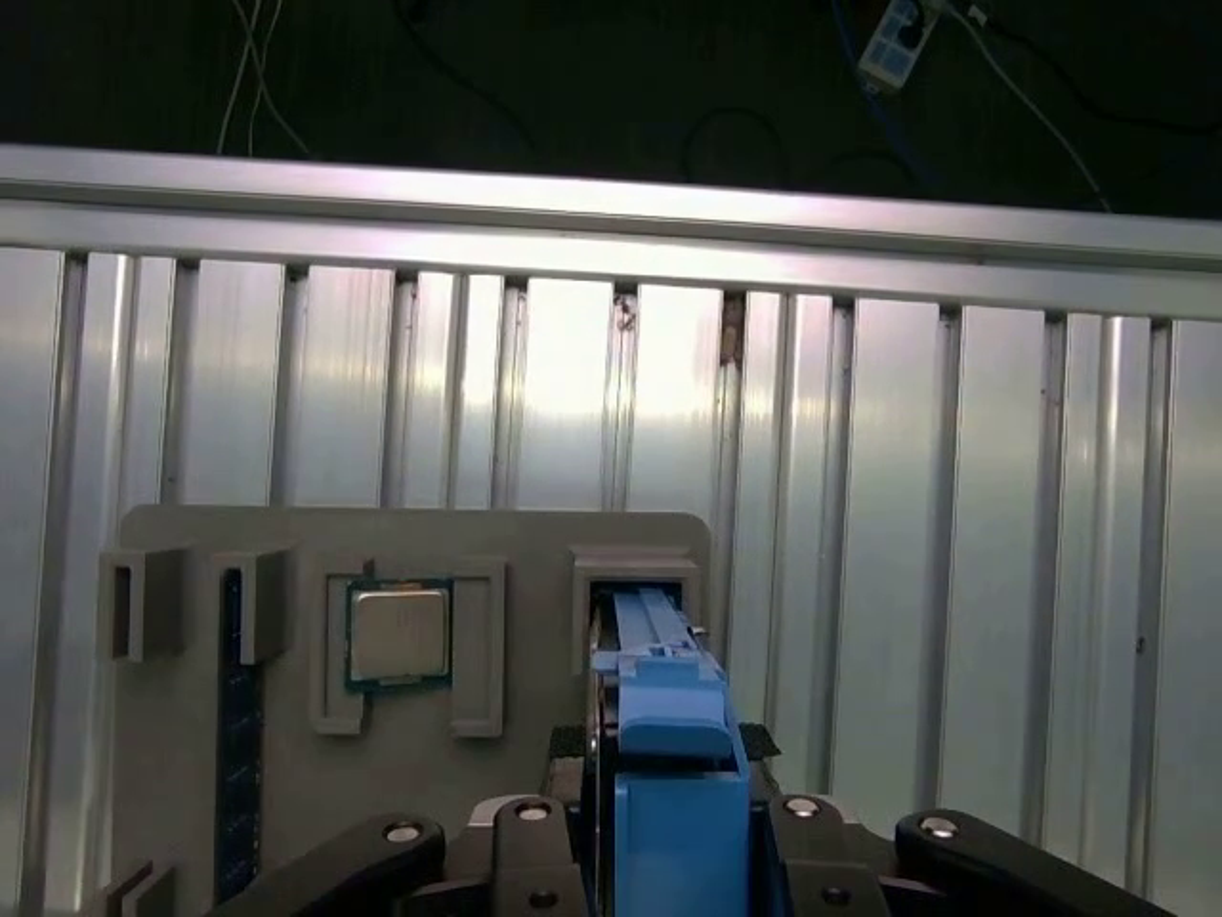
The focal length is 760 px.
> Could you estimate how far the little CPU chip is from the camera, in cm? Tell me briefly.
Somewhere near 25.4 cm.
> Edge to edge, how wide is the little CPU chip, in cm? Tell me briefly.
Just about 3.3 cm.
